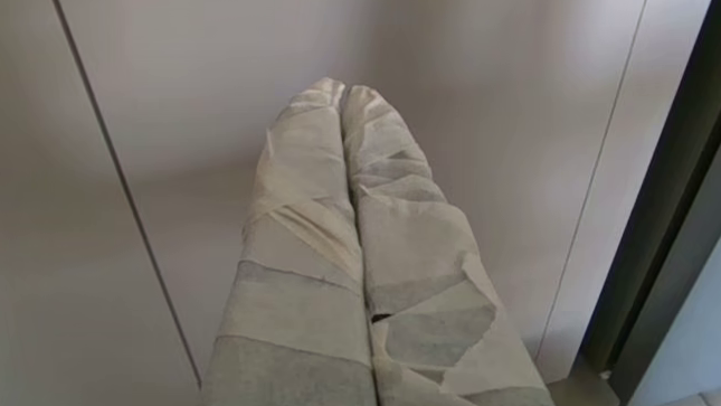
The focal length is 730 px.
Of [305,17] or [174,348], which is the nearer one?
[305,17]

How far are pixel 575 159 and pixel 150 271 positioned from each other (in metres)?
0.44

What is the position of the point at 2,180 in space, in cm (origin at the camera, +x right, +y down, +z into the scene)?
(-28.1, -1.7, 54.4)

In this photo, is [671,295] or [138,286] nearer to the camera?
[138,286]

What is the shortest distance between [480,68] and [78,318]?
452mm

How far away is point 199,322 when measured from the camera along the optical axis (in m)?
0.78

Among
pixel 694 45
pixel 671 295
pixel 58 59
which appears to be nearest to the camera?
pixel 58 59

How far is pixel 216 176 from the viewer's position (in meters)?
0.62

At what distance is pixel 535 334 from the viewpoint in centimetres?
106.1

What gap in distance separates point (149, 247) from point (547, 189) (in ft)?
1.37

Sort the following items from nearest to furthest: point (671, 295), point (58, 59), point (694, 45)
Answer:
point (58, 59), point (694, 45), point (671, 295)

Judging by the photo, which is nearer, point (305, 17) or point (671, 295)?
point (305, 17)

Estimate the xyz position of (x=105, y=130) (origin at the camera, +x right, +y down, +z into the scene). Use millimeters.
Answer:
(-197, -56, 541)

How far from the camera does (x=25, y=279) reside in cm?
63.9

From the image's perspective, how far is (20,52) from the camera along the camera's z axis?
0.47m

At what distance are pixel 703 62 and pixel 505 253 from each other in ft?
0.95

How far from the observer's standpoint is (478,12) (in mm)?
578

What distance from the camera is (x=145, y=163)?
0.58 m

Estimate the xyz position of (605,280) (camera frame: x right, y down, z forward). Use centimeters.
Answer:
(31.5, 9.8, 99.9)

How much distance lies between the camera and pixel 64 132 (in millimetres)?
529

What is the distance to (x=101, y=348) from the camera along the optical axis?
763 mm

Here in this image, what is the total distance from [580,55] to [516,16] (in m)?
0.09

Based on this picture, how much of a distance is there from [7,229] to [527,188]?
0.51 meters
